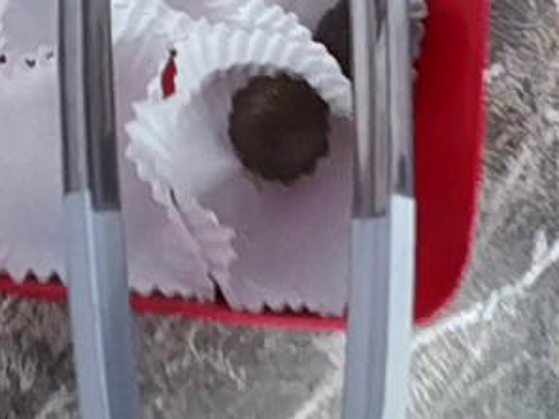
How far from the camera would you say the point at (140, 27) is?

15.7 centimeters

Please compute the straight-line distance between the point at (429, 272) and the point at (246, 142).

6.0 centimeters

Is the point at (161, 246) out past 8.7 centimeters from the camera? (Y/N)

Y

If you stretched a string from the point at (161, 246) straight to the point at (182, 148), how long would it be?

2.6 centimeters

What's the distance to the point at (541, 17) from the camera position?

23.7 centimeters

